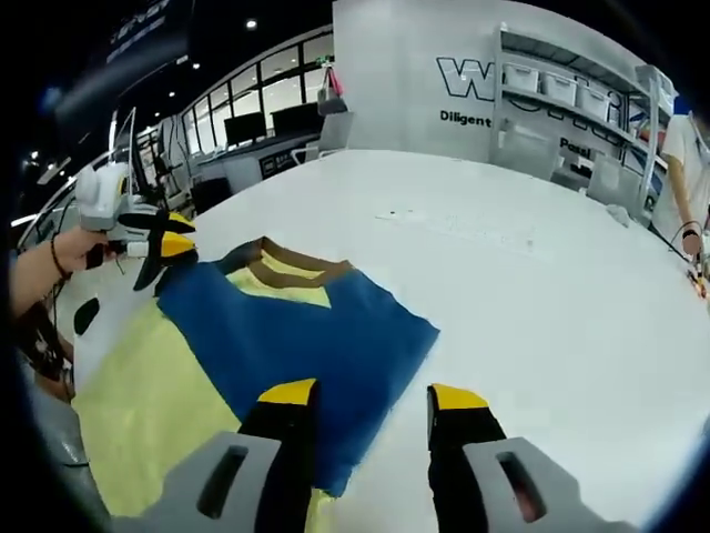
Tell me how far into the scene the surface at 434,373 sits, measured from the camera. (Unit: inches)
Measured from the camera, the surface at 434,373 is 6.3in away.
Tell me how far into the scene the surface at 550,230 sits, measured from the camera. (Unit: inches)
Measured from the camera, the surface at 550,230 is 12.8in away.
Tell me how far into the scene the surface at 344,330 sits, measured from the camera. (Unit: inches)
Measured from the camera, the surface at 344,330 is 7.4in away.
Tell me how far into the scene the surface at 345,310 sits, measured from the camera. (Unit: inches)
Measured from the camera, the surface at 345,310 is 8.0in away.
